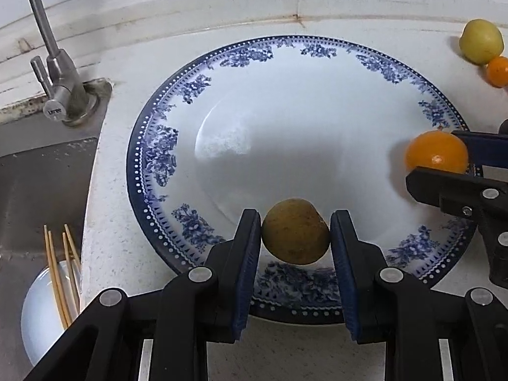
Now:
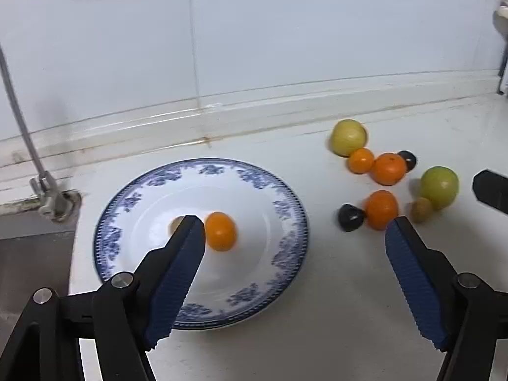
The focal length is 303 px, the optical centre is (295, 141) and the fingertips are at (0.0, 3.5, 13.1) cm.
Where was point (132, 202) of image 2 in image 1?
[195, 89]
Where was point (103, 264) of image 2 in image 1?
[146, 194]
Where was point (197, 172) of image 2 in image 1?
[297, 52]
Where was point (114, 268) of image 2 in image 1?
[165, 200]
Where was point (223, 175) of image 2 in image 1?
[336, 60]
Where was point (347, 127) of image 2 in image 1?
[484, 28]
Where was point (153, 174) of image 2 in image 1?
[228, 51]
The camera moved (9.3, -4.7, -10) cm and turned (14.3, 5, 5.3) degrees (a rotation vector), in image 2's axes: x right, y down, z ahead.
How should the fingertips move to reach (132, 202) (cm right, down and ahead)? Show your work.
Match in image 1: (195, 89)
Lens distortion: too large to triangulate
Depth by eye: about 29.7 cm
Right of the camera: about -18.1 cm
Down from the camera: about 6.8 cm
Offset = (right, down, depth) - fingertips = (-18.1, 6.8, 29.7) - (0.0, 3.5, 13.1) = (-18.1, 3.3, 16.6) cm
Between the fingers? no
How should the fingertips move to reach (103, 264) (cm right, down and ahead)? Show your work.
Match in image 1: (146, 194)
Lens distortion: too large to triangulate
Depth by eye: about 22.2 cm
Right of the camera: about -17.8 cm
Down from the camera: about 11.4 cm
Offset = (right, down, depth) - fingertips = (-17.8, 11.4, 22.2) - (0.0, 3.5, 13.1) = (-17.8, 7.9, 9.1) cm
Between the fingers? no
